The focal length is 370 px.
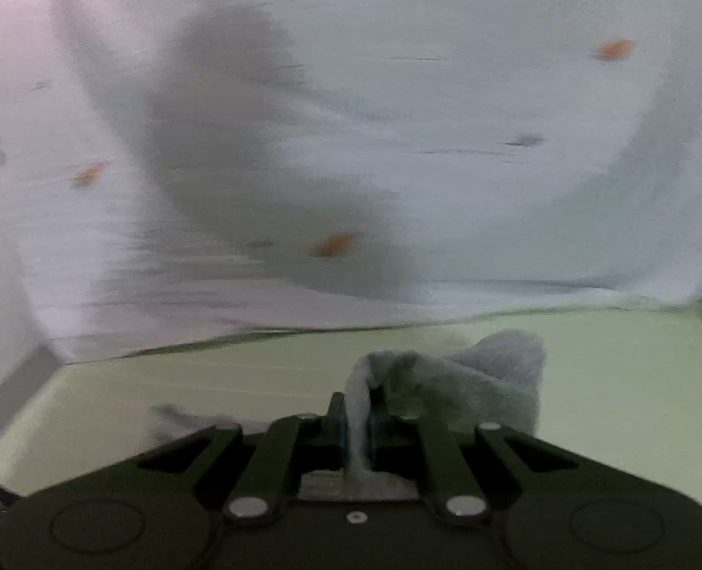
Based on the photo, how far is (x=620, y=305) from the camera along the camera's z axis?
44.0 cm

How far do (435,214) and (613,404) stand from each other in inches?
12.12

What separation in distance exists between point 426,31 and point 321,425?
0.43 metres

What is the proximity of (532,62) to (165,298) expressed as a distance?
1.999ft

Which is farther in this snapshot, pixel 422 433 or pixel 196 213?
pixel 196 213

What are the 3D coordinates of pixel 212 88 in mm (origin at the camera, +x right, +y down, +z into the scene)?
(-179, -257, 403)

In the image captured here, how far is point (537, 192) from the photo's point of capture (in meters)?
0.40

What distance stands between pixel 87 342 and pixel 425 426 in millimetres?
643

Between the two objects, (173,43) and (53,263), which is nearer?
(173,43)

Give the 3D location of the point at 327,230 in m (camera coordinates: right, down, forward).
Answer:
(-0.030, -0.070, 0.471)

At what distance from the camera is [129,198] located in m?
0.49

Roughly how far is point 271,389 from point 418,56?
42.6 cm

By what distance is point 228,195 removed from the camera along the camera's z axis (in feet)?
1.55

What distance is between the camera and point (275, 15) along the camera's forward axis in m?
0.35

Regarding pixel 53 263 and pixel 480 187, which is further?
pixel 53 263

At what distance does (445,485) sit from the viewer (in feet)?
0.19

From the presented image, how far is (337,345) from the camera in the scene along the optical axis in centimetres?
47.0

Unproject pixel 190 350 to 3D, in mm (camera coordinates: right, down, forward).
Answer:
(-238, 93, 502)

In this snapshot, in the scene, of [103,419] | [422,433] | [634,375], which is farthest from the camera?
[103,419]

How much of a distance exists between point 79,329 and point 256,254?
1.220ft

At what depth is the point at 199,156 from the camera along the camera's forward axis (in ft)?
1.49

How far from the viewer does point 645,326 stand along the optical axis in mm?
405

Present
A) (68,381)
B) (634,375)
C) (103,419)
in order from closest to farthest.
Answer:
(634,375)
(103,419)
(68,381)
